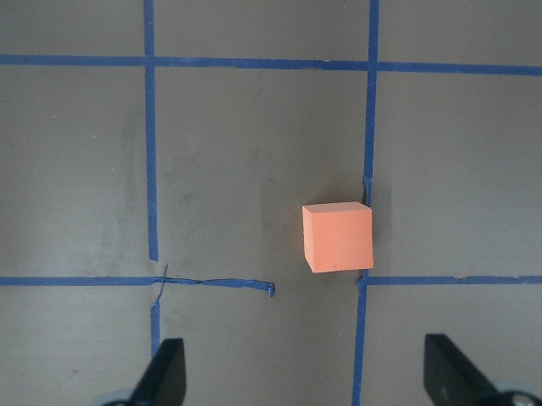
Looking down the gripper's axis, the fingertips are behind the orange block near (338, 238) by 0.223 meters.
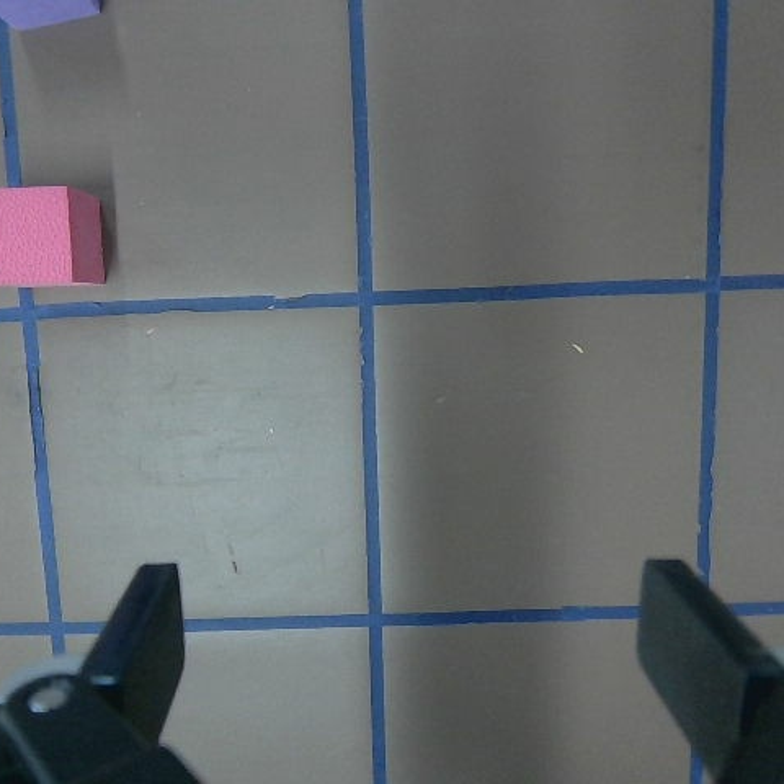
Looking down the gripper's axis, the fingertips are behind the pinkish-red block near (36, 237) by 0.328 meters.
